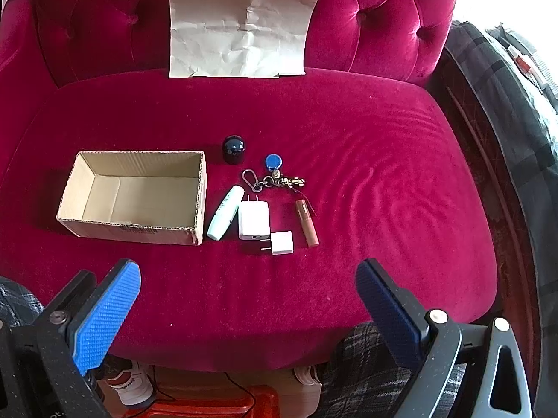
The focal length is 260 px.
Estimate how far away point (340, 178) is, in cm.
42.0
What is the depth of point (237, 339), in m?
0.307
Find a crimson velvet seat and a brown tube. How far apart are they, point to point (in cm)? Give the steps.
Crimson velvet seat: at (73, 76), depth ~ 55.1 cm
Brown tube: at (302, 209), depth ~ 37.9 cm
Gap across the image ~ 64.9 cm
Depth gap = 55.1 - 37.9 = 17.2 cm
Distance = sqrt(gap across the image**2 + depth gap**2) = sqrt(64.9**2 + 17.2**2) = 67.1 cm
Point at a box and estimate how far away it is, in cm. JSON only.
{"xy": [122, 195], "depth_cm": 38.5}
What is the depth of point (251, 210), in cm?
36.6
